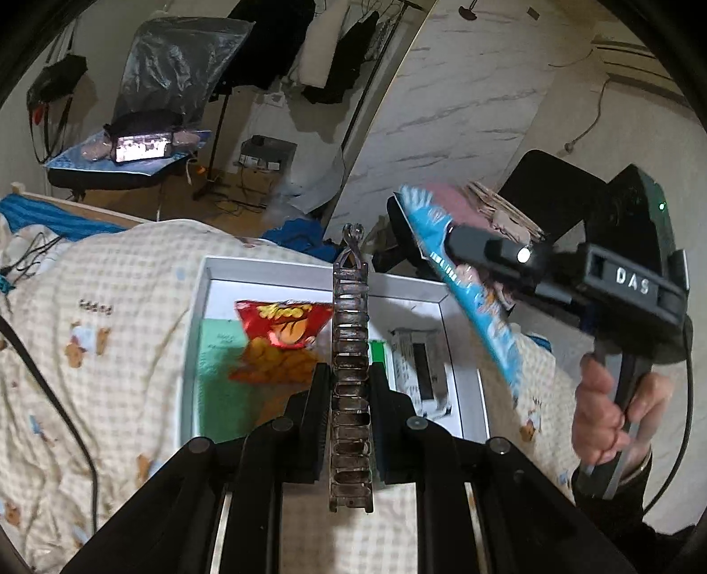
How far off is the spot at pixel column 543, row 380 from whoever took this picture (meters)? The distance from the camera to the spot at pixel column 543, row 380 is 0.336 meters.
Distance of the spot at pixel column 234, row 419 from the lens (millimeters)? Relative to the camera, the spot at pixel column 234, row 419 sits at a depth of 166 millimeters.
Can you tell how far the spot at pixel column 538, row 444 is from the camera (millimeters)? The spot at pixel column 538, row 444 is at a depth of 295 millimeters.
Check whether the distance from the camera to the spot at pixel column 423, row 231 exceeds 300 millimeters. no
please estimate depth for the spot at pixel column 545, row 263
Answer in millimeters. The camera is separated from the spot at pixel column 545, row 263 by 102 millimeters.
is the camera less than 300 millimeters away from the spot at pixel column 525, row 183 no
